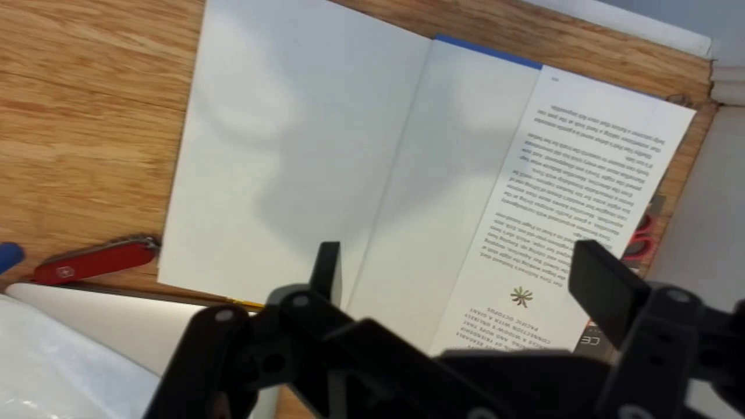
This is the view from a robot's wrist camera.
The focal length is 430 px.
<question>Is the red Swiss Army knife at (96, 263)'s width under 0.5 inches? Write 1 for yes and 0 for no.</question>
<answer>0</answer>
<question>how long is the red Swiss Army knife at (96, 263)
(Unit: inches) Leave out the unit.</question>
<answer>4.2</answer>
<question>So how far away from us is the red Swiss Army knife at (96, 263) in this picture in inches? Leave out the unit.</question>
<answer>13.1</answer>
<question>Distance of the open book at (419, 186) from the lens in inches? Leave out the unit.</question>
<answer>13.3</answer>
